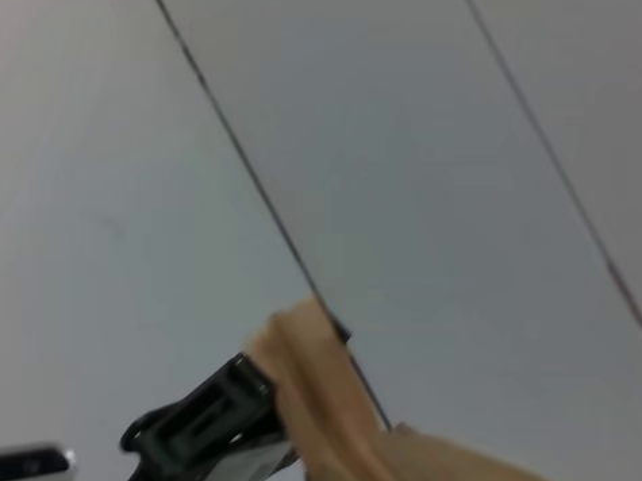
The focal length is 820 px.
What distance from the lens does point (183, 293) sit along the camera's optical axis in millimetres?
713

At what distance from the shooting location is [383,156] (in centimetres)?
65.8

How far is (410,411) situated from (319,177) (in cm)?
21.0

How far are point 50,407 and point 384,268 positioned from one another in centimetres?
33.4

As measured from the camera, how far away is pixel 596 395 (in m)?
0.645

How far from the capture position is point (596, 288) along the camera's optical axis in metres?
0.621

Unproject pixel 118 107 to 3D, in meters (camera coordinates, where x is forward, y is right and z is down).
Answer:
(0.704, -0.175, -0.115)

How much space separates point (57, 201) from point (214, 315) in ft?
0.572

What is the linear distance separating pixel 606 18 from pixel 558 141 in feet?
0.289

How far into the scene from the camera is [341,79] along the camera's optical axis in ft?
2.167

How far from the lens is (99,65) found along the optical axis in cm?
70.2

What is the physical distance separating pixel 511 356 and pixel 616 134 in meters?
0.192

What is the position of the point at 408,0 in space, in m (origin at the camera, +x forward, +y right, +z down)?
(0.620, 0.065, -0.179)

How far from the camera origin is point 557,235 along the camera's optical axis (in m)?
0.621

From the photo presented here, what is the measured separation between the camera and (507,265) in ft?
2.120

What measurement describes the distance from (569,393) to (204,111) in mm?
376

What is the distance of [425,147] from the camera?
648 mm

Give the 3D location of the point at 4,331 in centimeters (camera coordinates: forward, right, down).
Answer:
(73.8, -28.8, 8.3)
